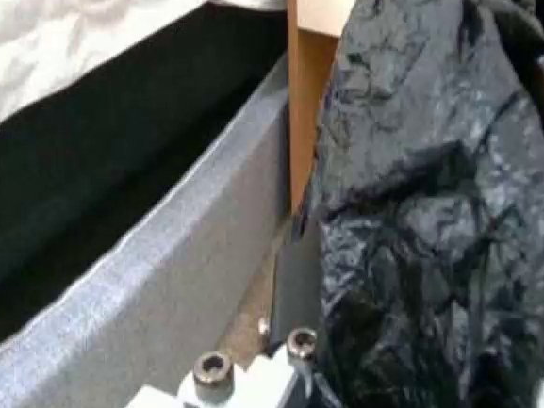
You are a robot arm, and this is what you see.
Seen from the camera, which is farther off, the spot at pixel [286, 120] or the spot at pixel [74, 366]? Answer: The farther one is the spot at pixel [286, 120].
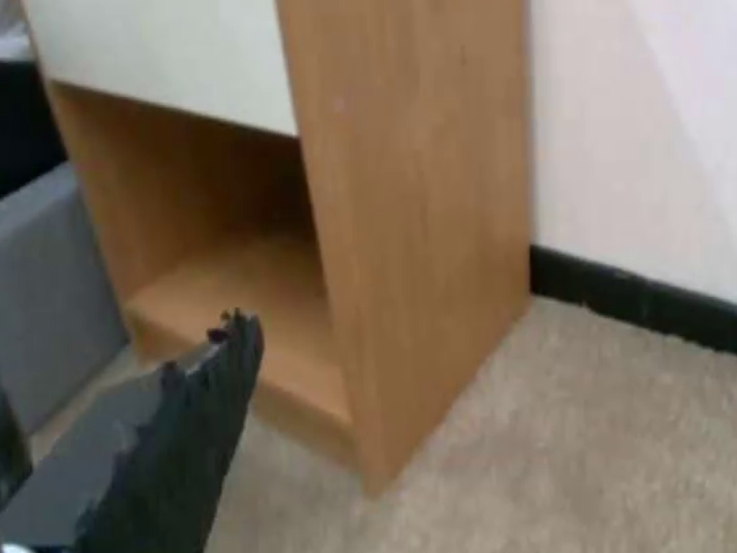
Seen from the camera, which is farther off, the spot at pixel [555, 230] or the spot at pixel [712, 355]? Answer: The farther one is the spot at pixel [555, 230].
